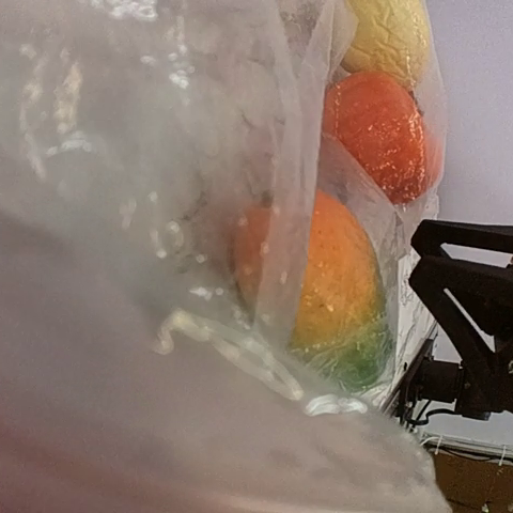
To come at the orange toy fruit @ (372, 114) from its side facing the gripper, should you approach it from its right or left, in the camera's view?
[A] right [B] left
[B]
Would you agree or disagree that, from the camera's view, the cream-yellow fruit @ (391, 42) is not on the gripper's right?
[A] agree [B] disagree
[B]
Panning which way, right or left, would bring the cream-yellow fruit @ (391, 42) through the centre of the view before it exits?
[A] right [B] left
[A]
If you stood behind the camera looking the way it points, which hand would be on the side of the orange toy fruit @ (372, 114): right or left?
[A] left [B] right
[B]
